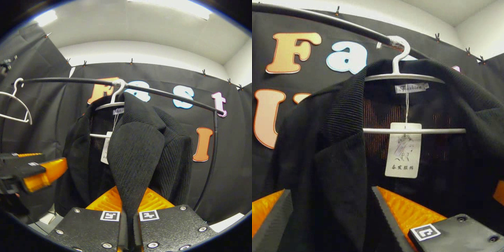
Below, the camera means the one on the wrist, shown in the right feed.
Point <429, 174> and the paper tag at <403, 156> are 5.1 cm apart.
The distance from the camera to point <352, 137> is 21.9 cm.
The paper tag at <403, 156> appears at a camera distance of 24.4 cm.
When point <393, 172> and the black jacket at <469, 133> are compared by camera distance, the farther is point <393, 172>.
Along the camera's viewing axis, the black rail at <290, 13> is 17.4 cm out.
